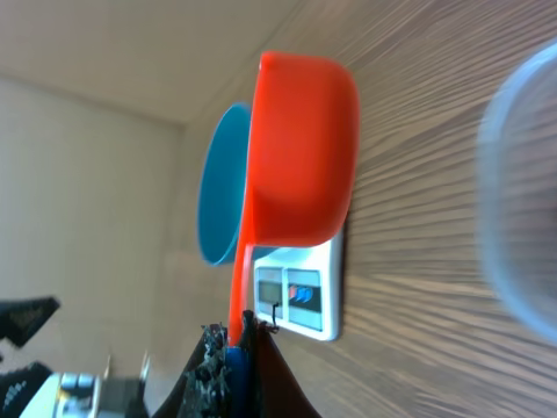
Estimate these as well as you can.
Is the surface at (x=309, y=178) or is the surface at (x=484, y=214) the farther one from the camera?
I'd go with the surface at (x=484, y=214).
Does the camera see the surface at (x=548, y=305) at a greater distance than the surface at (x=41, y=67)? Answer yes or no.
no
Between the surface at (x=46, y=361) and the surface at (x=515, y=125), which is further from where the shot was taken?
The surface at (x=46, y=361), by depth.
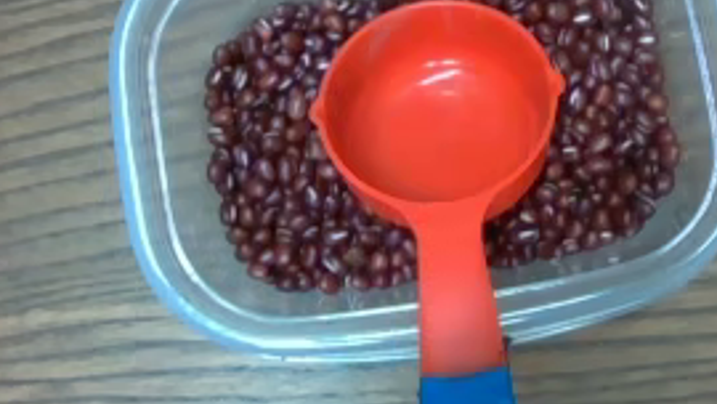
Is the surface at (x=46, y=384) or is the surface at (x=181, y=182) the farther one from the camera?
I'd go with the surface at (x=46, y=384).
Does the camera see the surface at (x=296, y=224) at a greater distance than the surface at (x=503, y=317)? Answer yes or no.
yes
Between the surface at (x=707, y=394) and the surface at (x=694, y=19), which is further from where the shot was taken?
The surface at (x=707, y=394), by depth.
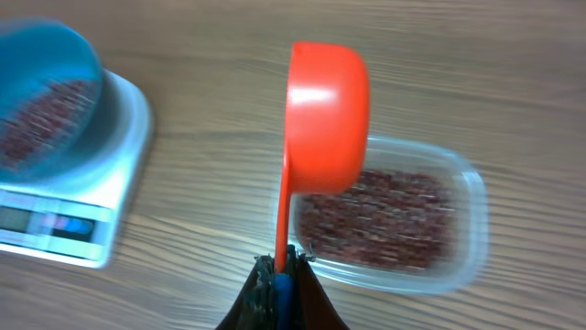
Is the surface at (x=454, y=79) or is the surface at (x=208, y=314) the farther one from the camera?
I'd go with the surface at (x=454, y=79).
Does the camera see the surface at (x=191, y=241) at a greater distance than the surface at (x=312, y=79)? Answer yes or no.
yes
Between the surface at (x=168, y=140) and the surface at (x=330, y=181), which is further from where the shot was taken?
The surface at (x=168, y=140), by depth.
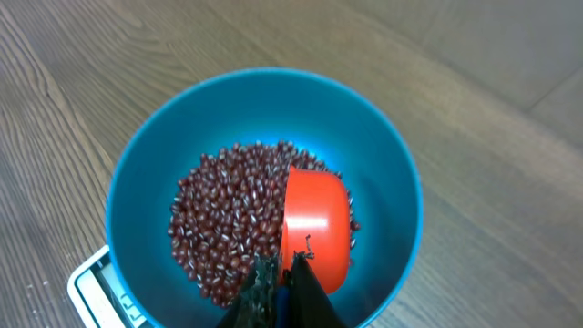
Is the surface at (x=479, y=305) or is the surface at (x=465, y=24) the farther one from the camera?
I'd go with the surface at (x=465, y=24).
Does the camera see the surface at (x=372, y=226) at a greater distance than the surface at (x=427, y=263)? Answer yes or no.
no
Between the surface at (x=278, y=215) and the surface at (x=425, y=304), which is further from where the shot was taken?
The surface at (x=425, y=304), by depth.
